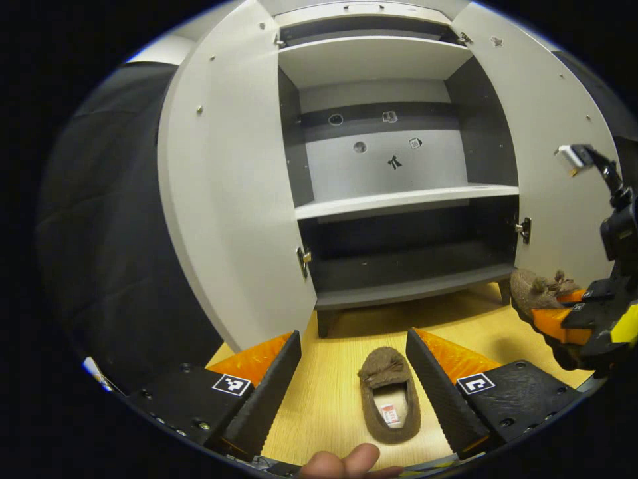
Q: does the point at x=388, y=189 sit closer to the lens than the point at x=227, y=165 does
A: No
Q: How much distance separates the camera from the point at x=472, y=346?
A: 28.3 centimeters
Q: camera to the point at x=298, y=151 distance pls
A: 49.2 centimeters
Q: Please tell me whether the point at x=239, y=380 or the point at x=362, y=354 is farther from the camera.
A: The point at x=362, y=354
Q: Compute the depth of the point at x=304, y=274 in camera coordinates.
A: 37.7 centimeters
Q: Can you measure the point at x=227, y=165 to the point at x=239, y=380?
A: 20.5 centimeters
